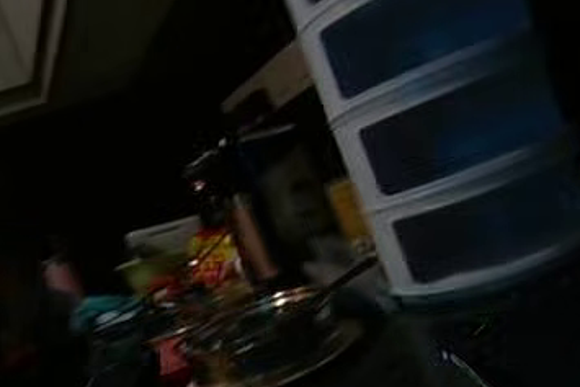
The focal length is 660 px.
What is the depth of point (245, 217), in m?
1.008
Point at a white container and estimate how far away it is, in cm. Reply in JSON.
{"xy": [479, 95], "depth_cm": 65.6}
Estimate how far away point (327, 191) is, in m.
1.026
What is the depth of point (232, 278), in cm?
137.4
